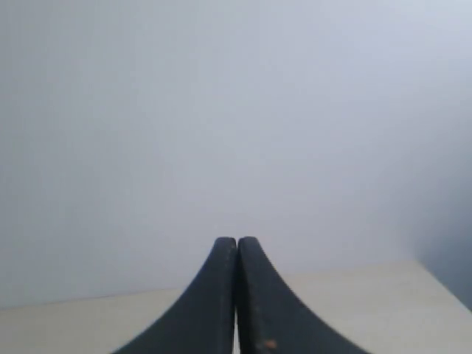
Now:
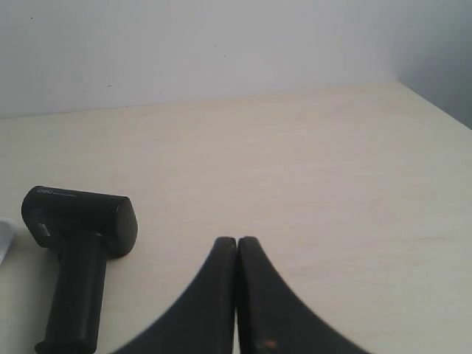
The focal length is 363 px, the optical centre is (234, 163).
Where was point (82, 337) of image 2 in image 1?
out of view
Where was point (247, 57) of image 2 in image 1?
[292, 242]
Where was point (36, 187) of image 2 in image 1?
out of view
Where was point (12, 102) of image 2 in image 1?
[99, 283]
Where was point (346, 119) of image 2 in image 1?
[387, 306]
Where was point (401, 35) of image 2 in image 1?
[429, 222]
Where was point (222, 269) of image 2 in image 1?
on the gripper
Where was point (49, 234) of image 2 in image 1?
out of view
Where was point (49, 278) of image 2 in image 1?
out of view
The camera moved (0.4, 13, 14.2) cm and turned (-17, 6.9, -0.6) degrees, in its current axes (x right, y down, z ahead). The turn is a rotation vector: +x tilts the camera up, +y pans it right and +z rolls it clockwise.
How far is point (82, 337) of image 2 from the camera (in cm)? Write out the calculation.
In image 1: out of view, so can't triangulate
Estimated depth ≈ 27.6 cm
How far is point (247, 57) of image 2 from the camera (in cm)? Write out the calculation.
In image 1: (292, 242)
Lens distortion: small
Corrected for the turn = (292, 242) rotated by (17, -6.9, 0.6) degrees = (247, 133)
Shift in y = 133 − 57 = 76 px
Pixels from centre = 133 − 163 = -30 px
Depth = (focal length × move down − pixels from centre × move ahead) / shift = (363 × 13 − (-30) × 14.2) / 76 = (4719 − (-426)) / 76 = 5145 / 76 = 67.7 cm
